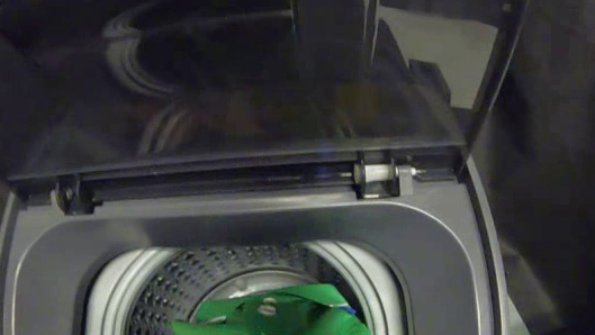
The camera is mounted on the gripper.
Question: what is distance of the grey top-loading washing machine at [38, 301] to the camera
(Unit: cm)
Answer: ~22.1cm.

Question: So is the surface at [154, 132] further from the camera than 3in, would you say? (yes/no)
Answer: Yes.

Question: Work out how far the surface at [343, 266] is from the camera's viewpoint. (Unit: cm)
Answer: ~28.6cm.

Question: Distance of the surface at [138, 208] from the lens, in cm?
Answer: ~23.9cm.

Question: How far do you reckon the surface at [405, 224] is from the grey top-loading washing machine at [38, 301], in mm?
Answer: ~292mm.

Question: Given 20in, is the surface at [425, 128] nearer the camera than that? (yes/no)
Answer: Yes.

